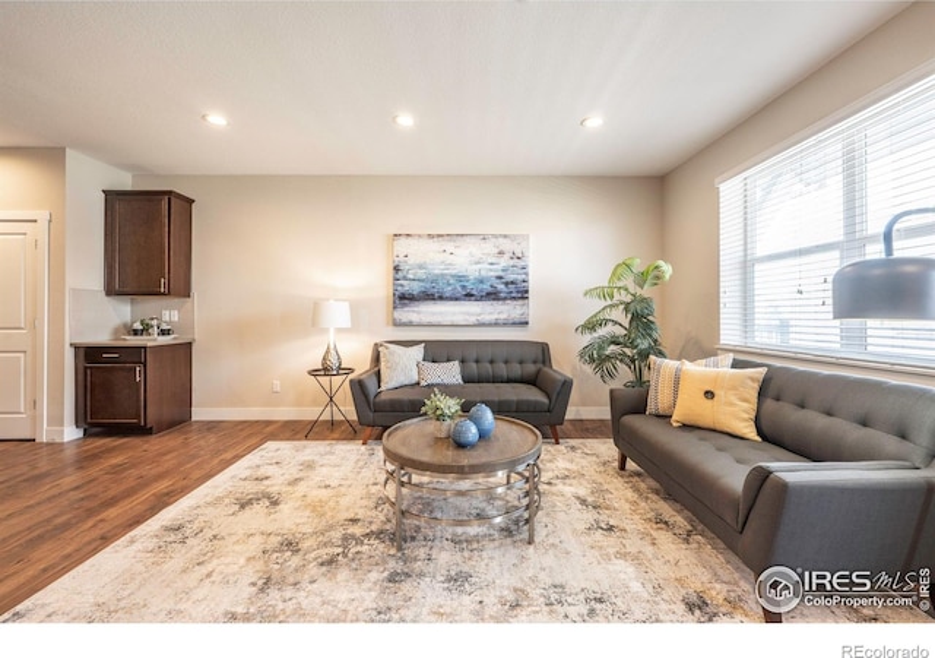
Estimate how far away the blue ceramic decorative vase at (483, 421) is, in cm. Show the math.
Endpoints: (474, 405), (491, 435)
Real span ≈ 19.4 cm
Span in the image = √((491 − 474)² + (435 − 405)²) = 34 px
Focal length ≈ 400 px
Depth = focal length × real span / span in the image = 400 × 19.4 / 34 = 228.2 cm
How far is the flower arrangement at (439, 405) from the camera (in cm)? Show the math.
Endpoints: (424, 399), (460, 415)
Real span ≈ 21.6 cm
Span in the image = √((460 − 424)² + (415 − 399)²) = 39 px
Depth = focal length × real span / span in the image = 400 × 21.6 / 39 = 221.5 cm
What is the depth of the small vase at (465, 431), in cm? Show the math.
Endpoints: (465, 417), (465, 448)
Real span ≈ 16.1 cm
Span in the image = 448 − 417 = 31 px
Depth = focal length × real span / span in the image = 400 × 16.1 / 31 = 207.7 cm
